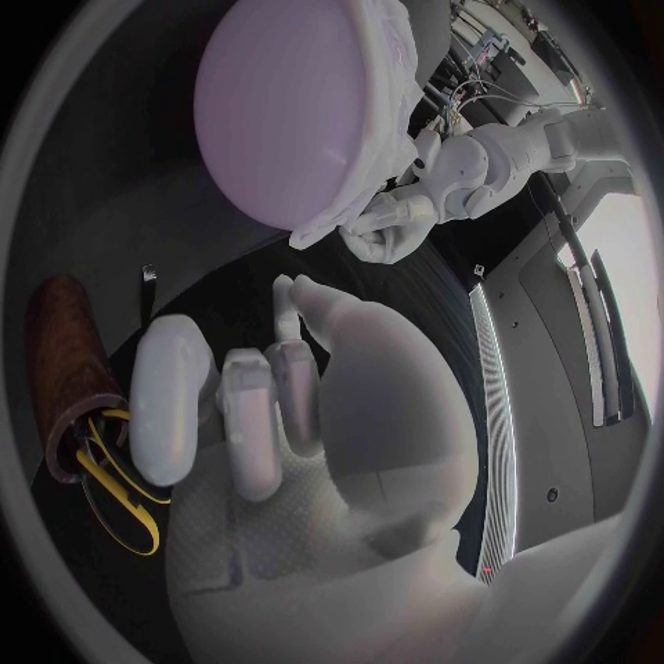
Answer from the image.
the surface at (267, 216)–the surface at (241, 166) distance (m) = 0.03
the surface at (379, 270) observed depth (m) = 1.08
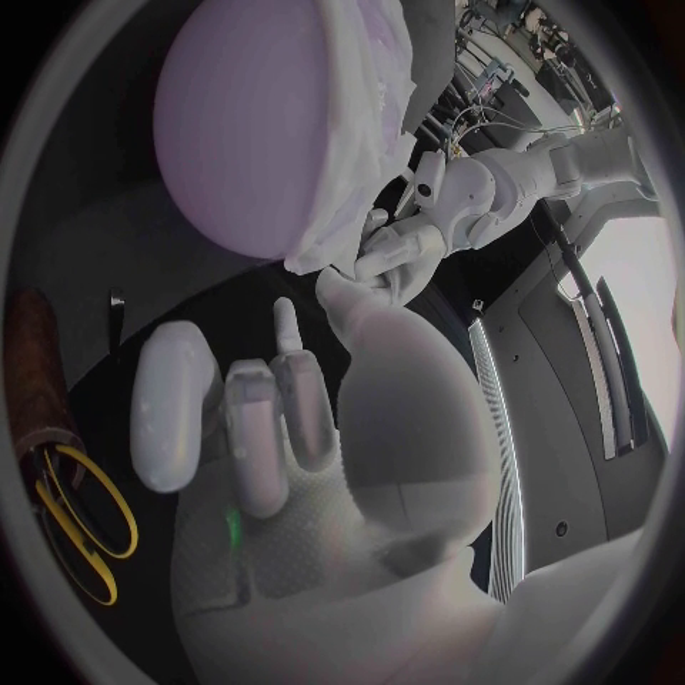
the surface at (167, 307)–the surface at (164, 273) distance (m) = 0.05
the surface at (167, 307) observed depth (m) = 0.19
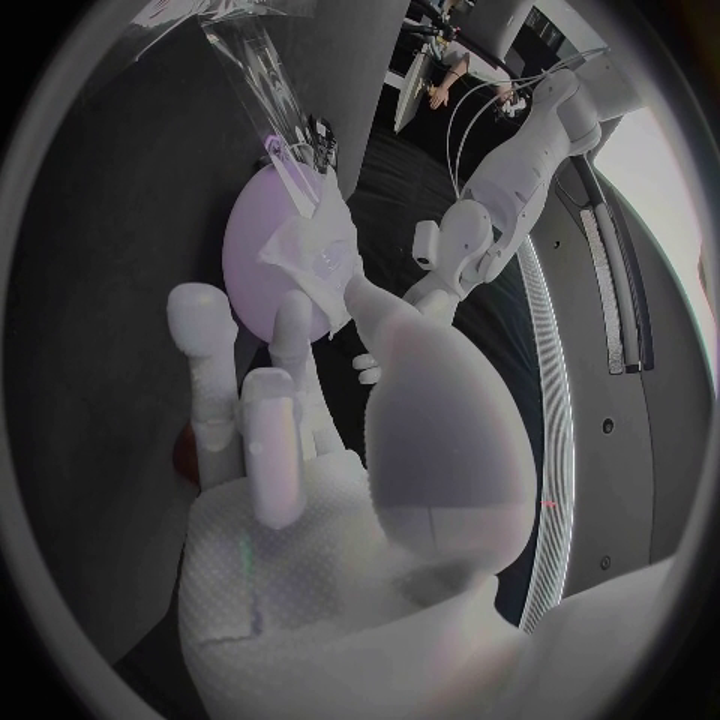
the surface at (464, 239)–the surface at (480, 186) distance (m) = 0.09
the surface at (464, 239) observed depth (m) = 0.25
